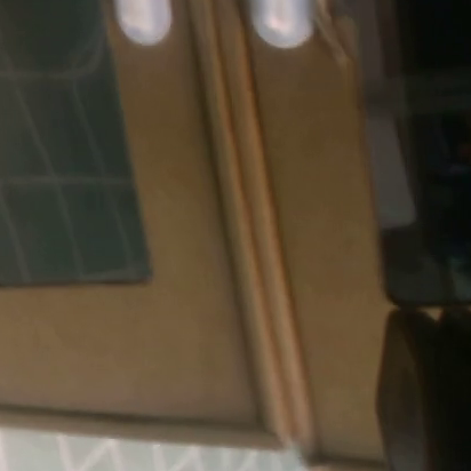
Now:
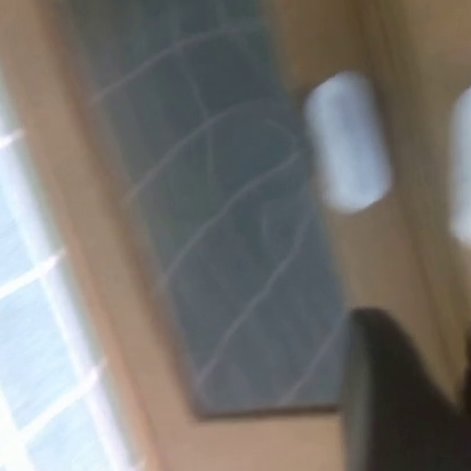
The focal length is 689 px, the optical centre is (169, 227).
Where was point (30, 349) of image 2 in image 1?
out of view
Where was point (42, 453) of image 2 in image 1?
out of view
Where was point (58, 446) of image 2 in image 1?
out of view
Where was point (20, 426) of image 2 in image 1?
out of view
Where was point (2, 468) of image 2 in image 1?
out of view
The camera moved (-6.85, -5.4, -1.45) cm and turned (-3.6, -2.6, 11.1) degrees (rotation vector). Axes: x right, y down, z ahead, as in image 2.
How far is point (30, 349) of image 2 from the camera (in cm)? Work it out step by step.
Same point in image 1: out of view, so can't triangulate
Estimated depth ≈ 25.6 cm
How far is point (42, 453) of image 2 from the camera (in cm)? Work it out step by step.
Same point in image 1: out of view, so can't triangulate
Estimated depth ≈ 25.2 cm
